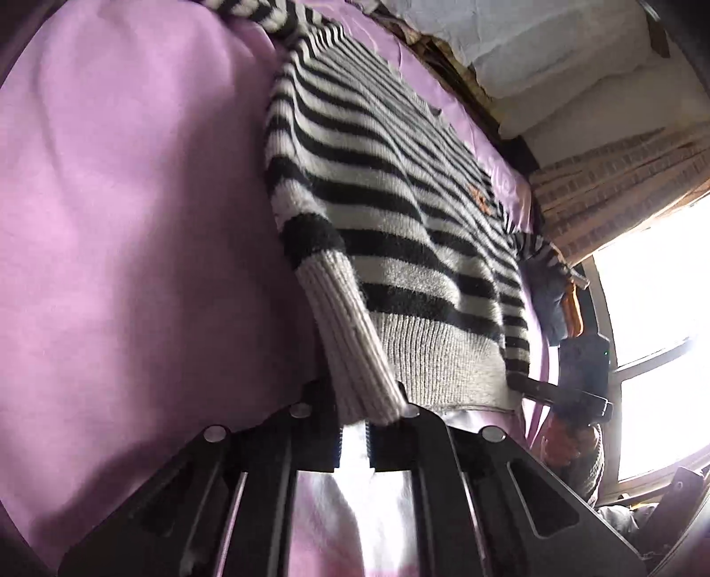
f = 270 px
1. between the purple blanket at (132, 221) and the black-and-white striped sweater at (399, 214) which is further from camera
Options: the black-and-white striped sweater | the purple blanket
the black-and-white striped sweater
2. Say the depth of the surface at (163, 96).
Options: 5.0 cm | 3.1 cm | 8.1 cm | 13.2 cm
8.1 cm
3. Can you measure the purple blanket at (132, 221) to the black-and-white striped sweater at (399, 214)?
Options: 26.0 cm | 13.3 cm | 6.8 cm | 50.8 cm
13.3 cm
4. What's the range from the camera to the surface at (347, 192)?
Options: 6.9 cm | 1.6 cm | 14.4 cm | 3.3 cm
14.4 cm
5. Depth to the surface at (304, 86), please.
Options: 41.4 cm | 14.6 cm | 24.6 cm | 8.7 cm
14.6 cm
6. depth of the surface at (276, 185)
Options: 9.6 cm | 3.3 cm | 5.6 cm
9.6 cm
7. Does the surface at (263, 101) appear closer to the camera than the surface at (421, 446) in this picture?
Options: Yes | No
No
